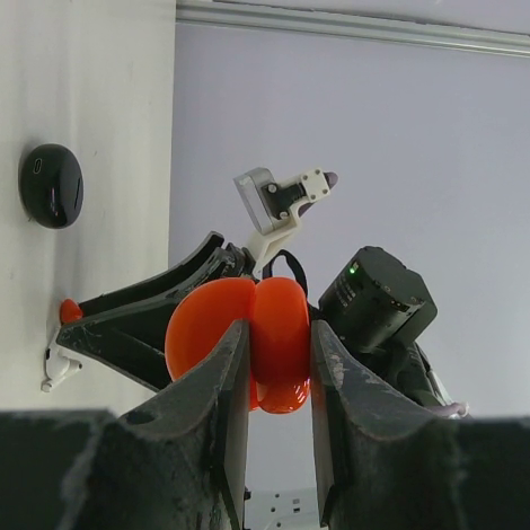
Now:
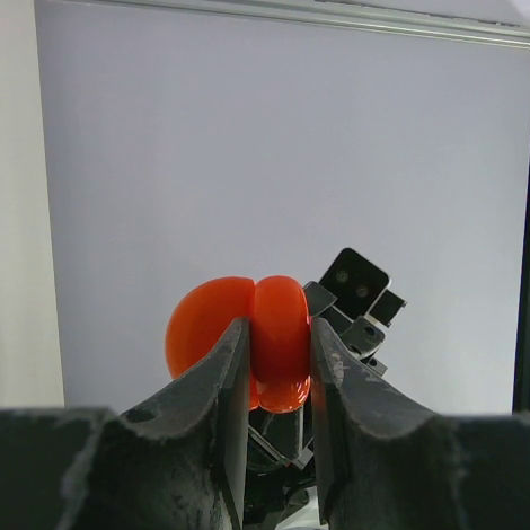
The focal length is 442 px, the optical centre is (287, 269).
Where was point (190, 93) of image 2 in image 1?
[296, 104]
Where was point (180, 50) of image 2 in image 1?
[292, 66]
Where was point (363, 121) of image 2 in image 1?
[454, 135]
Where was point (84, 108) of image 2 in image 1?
[205, 115]
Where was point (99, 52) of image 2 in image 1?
[223, 67]
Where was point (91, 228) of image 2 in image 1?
[202, 218]
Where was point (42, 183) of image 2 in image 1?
[170, 176]
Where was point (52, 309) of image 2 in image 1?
hidden
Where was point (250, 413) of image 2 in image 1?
moved
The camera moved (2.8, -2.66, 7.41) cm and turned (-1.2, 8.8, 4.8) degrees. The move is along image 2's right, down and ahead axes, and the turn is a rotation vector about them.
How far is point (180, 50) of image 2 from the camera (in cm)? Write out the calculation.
Match in image 1: (292, 66)
Lens distortion: small
Without the rotation = (292, 66) rotated by (1.2, -8.8, -4.8) degrees = (206, 55)
Disparity in x = 206 - 180 = 26 px
Pixels from centre = 206 - 287 = -81 px
Depth = (focal length * move right - pixels from centre * move ahead) / disparity = (442 * 2.8 - (-81) * 7.41) / 26 = (1237.6 - (-600.21)) / 26 = 1837.81 / 26 = 70.7 cm
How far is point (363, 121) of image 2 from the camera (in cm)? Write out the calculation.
Match in image 1: (454, 135)
Lens distortion: small
Without the rotation = (454, 135) rotated by (1.2, -8.8, -4.8) degrees = (370, 120)
Disparity in x = 370 - 363 = 7 px, too small to triangulate
Depth by eye: about 80.6 cm
